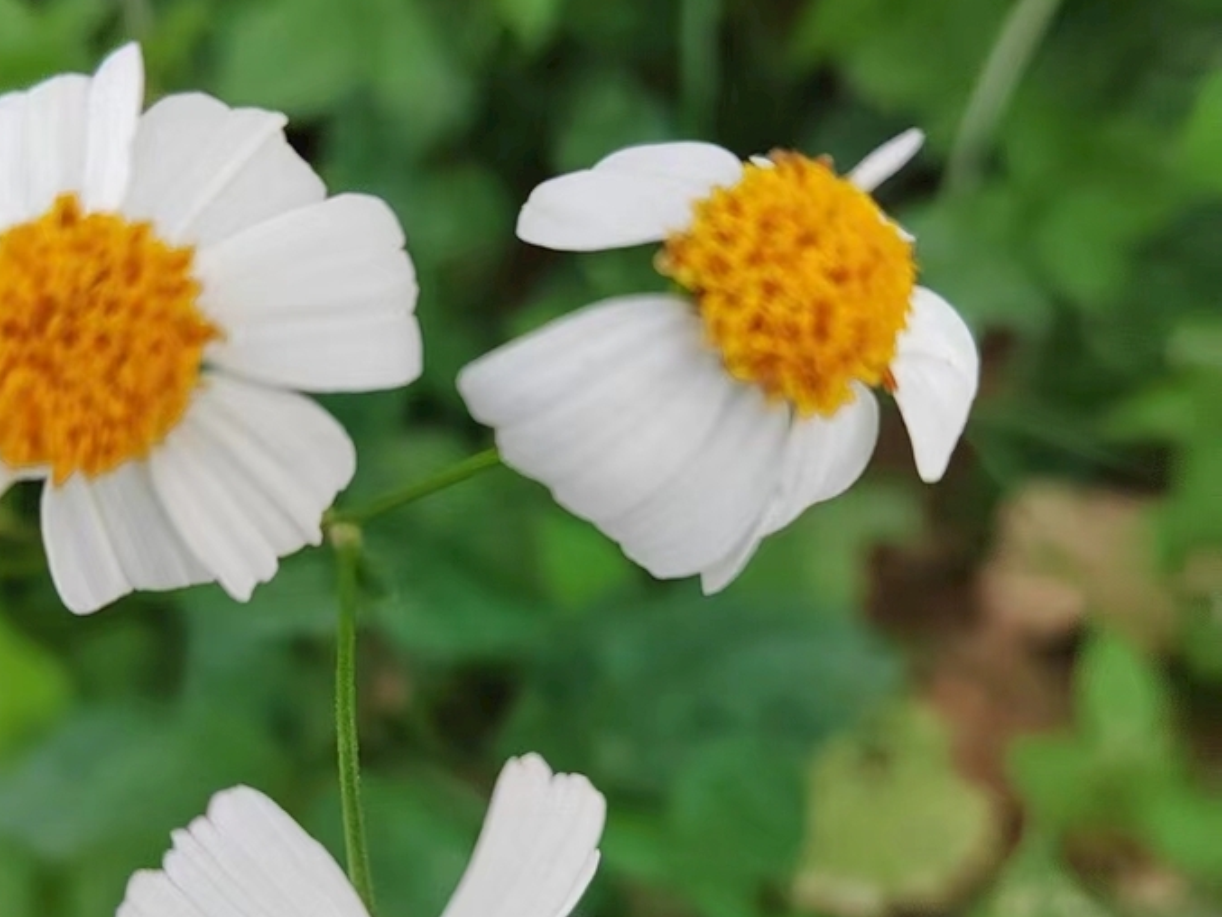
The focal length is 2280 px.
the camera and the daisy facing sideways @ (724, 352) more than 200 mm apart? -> No.
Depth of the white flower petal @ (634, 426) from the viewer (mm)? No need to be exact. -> 96 mm.
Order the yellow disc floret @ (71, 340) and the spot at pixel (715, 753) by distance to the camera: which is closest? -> The yellow disc floret @ (71, 340).
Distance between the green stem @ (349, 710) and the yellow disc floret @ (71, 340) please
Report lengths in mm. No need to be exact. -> 20 mm.
